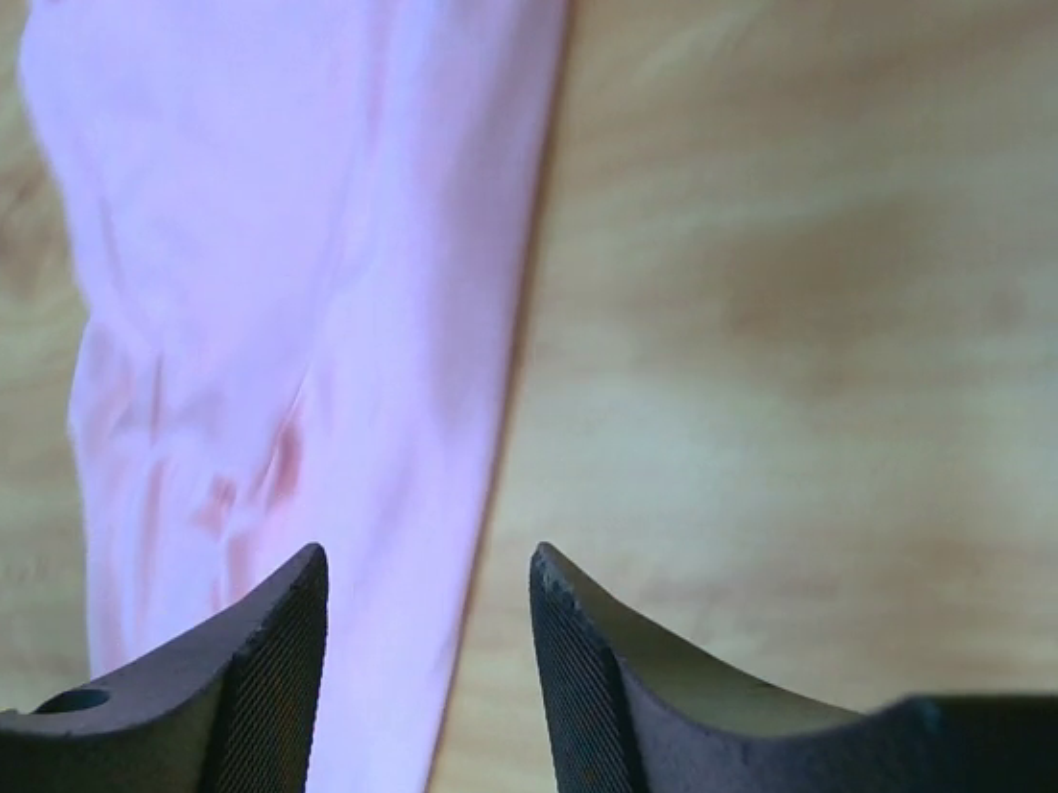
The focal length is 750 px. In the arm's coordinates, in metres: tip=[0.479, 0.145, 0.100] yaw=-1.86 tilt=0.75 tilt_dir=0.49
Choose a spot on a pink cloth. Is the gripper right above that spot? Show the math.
Pink cloth: at (296, 181)
Where the gripper would land: (594, 441)
Gap right in the picture ≈ -0.100 m
Gap up in the picture ≈ 0.070 m
Picture right, in the arm's axes = (cos(yaw), sin(yaw)) = (cos(-1.86), sin(-1.86)) = (-0.285, -0.958)
Picture up, in the arm's axes = (-sin(yaw), cos(yaw)) = (0.958, -0.285)
Move = gap right * picture right + gap up * picture up = -0.100 * (-0.285, -0.958) + 0.070 * (0.958, -0.285) = (0.096, 0.076) m
Goal = tip + move = (0.479, 0.145) + (0.096, 0.076) = (0.575, 0.221) m
Length of the move = sqrt(0.096^2 + 0.076^2) = 0.122 m
Lined up (within 0.02 m)? 0.122 >= 0.02, so no
